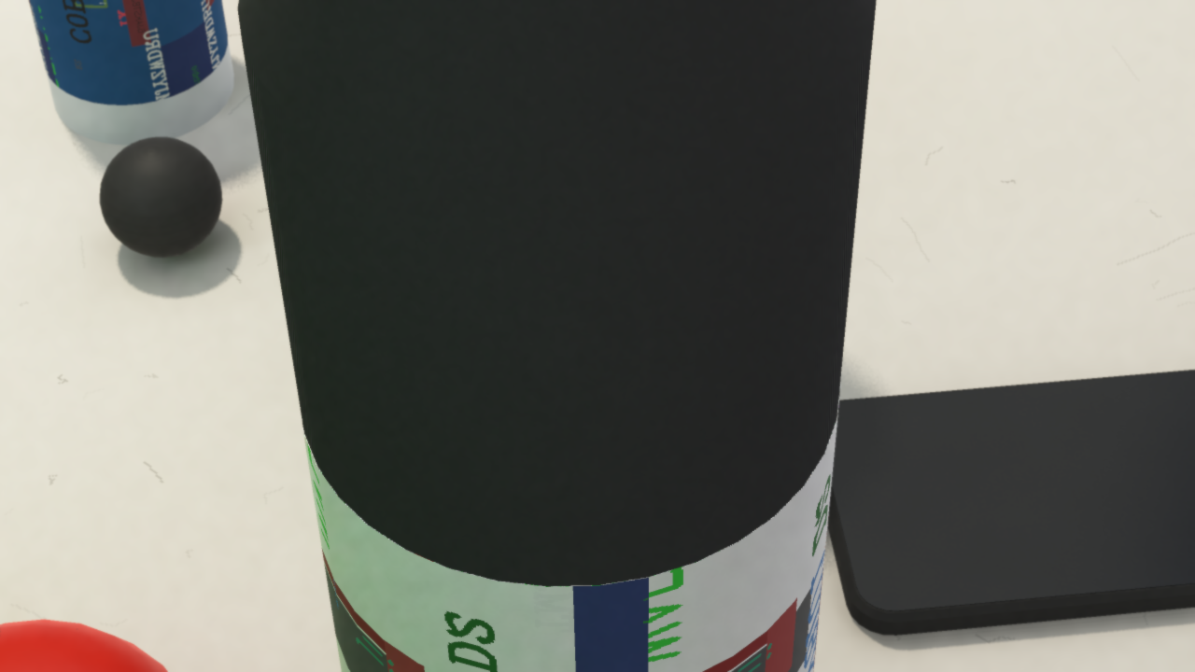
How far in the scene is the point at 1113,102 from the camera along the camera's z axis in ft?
2.13

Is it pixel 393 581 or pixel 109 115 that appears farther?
pixel 109 115

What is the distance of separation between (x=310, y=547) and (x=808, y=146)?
0.907 feet

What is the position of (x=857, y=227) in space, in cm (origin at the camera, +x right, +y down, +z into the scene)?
(7.3, -3.0, 61.2)

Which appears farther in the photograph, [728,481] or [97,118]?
[97,118]

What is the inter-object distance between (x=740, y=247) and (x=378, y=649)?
0.11 metres

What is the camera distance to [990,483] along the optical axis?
0.53 m

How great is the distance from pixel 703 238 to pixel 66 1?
372 millimetres

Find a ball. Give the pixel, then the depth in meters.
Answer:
[161,197], 0.584 meters

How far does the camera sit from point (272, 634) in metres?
0.51

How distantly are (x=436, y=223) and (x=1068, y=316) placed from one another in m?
0.34

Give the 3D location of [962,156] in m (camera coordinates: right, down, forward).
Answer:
(0.106, -0.052, 0.633)

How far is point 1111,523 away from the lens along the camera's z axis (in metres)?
0.52

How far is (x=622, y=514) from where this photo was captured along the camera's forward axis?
0.32 metres

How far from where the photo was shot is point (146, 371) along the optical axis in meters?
0.58

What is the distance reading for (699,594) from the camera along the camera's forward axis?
335 mm

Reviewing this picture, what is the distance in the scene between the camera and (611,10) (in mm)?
265

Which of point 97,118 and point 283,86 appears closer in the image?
point 283,86
